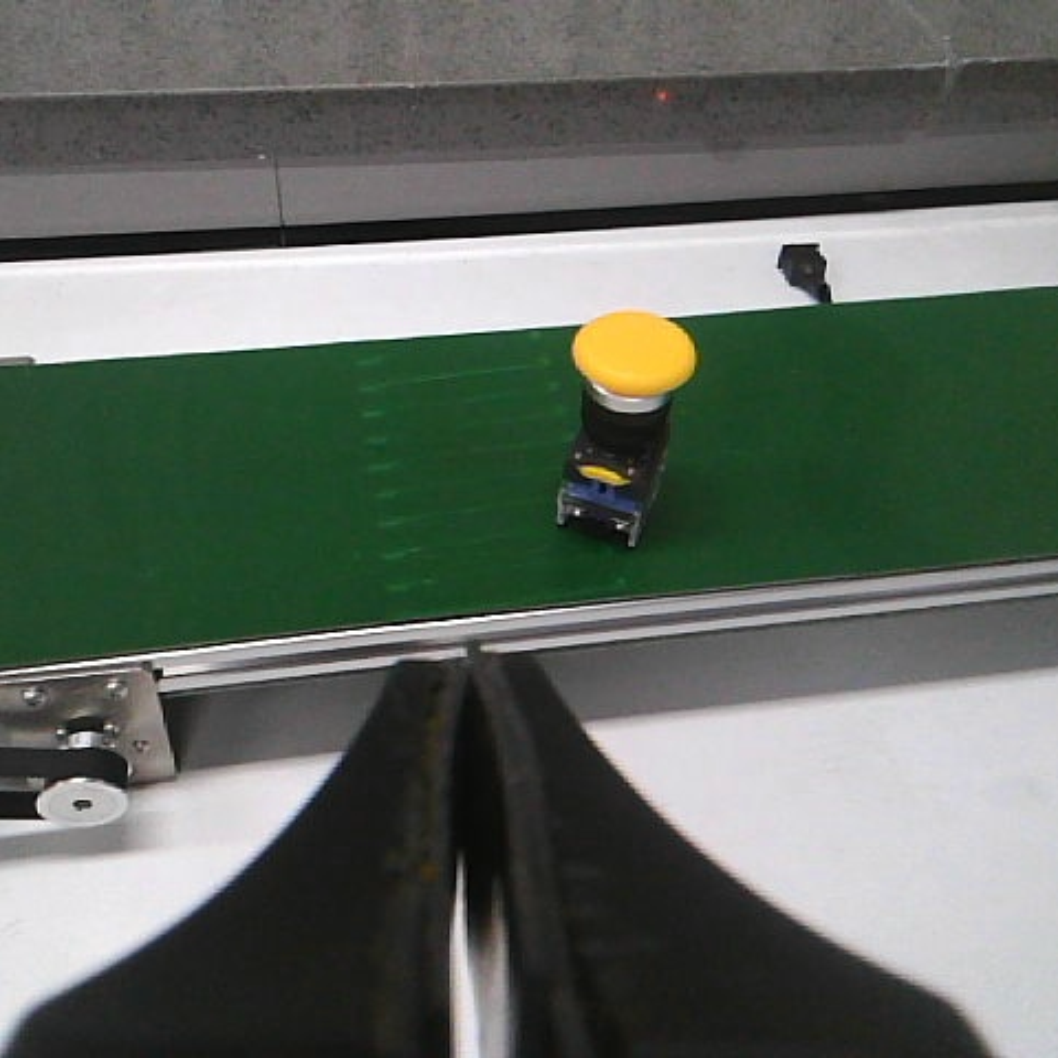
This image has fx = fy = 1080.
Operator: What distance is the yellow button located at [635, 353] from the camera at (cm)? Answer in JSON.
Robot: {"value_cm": 33.5}
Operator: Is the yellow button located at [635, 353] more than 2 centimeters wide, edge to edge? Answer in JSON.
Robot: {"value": true}
